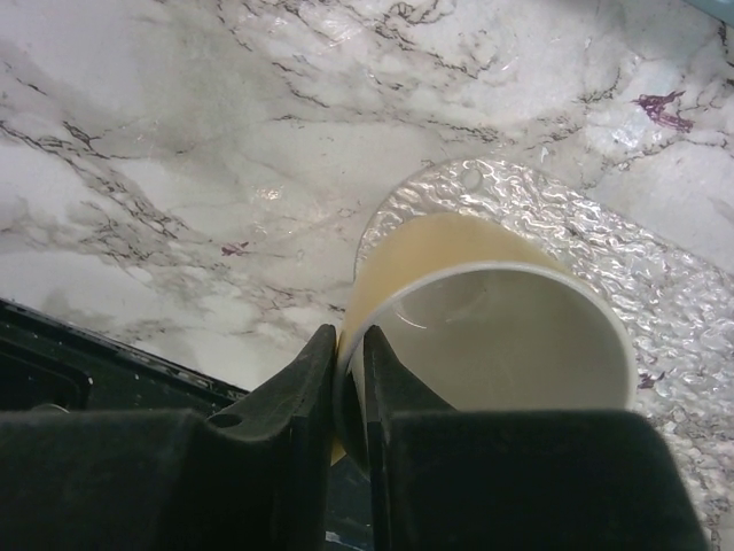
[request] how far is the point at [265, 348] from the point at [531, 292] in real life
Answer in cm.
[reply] 14.0
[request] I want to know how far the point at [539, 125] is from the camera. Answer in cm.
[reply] 19.5
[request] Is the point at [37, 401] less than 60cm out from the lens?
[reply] Yes.
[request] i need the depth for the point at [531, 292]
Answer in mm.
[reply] 169
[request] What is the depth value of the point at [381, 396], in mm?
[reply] 88
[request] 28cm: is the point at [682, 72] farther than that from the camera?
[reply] No.
